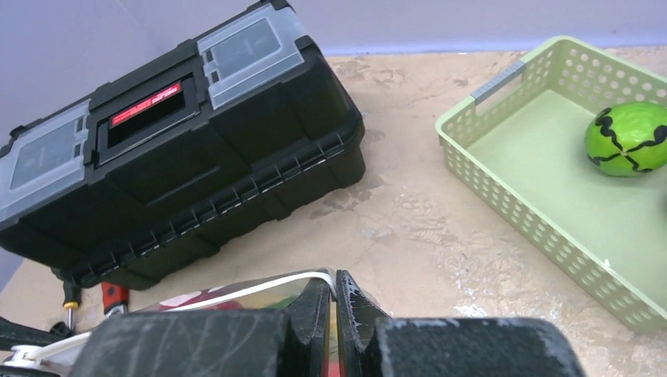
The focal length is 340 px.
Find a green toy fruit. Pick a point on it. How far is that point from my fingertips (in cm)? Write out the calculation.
Where the fingertips would meet: pixel (334, 276), depth: about 14.6 cm
Green toy fruit: pixel (626, 137), depth: about 34.3 cm
Forward = object depth - fingertip depth = 34.3 - 14.6 = 19.7 cm
Right of the fingertips: about 29.4 cm
Down from the fingertips: about -9.2 cm
Distance = sqrt(forward^2 + right^2 + down^2) = sqrt(19.7^2 + 29.4^2 + (-9.2)^2) = 36.6 cm
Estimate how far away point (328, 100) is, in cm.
36.0
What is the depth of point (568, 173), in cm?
41.5
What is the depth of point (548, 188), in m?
0.414
